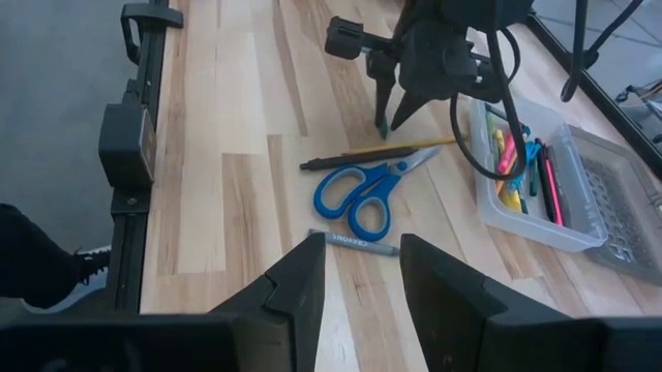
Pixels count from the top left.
Camera's-eye view: which sideways move, right or left, would carry the gripper clear of the pencil @ [424, 144]?
A: left B: right
Answer:
A
In a coordinate system for this image where y increases upward, would the grey pen @ [336, 239] get a higher y value than the scissors @ [380, 177]?
A: yes B: no
Answer:
B
